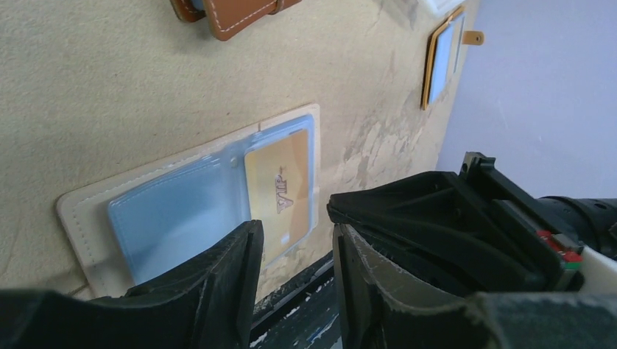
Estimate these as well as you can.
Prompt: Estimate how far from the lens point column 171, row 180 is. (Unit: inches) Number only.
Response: 5.4

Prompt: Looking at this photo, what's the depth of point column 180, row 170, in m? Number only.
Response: 0.142

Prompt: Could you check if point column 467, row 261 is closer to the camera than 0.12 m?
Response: No

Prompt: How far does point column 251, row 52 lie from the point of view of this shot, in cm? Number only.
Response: 16.4

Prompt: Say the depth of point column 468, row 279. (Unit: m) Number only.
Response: 0.164

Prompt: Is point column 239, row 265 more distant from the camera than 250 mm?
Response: No

